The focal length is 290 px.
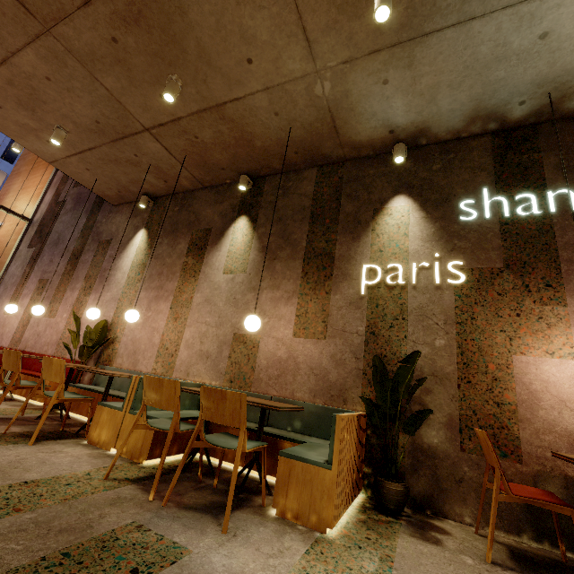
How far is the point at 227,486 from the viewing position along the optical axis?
2.66m

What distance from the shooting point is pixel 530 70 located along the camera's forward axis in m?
3.16

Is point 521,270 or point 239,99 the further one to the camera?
point 239,99

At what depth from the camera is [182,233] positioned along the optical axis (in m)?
5.84

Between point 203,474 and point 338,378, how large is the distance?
180cm

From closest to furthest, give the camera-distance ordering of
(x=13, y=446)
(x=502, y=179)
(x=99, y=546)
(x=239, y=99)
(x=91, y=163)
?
(x=99, y=546) < (x=13, y=446) < (x=502, y=179) < (x=239, y=99) < (x=91, y=163)

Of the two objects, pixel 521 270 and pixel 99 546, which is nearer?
pixel 99 546

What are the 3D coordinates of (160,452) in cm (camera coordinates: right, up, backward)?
(-134, -175, -303)

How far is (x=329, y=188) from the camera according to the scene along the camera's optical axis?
15.5 ft

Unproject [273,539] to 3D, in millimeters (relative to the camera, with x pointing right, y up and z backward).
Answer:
(-91, -1655, -1882)

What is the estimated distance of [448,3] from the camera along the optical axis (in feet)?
9.00

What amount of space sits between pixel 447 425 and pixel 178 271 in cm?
482

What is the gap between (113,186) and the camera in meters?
6.56

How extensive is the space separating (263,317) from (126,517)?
9.13 ft

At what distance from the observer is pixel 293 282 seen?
14.3 feet

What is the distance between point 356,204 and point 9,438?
16.7 feet

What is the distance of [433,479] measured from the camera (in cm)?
287

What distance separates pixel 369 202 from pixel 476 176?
54.7 inches

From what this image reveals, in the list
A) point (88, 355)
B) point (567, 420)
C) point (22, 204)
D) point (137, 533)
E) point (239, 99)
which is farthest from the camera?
point (22, 204)

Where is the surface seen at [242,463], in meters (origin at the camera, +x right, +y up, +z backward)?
(-0.49, -1.96, -3.19)

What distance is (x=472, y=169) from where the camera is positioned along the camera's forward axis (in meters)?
3.86

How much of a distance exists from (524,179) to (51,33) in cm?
613

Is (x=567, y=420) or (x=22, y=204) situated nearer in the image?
(x=567, y=420)
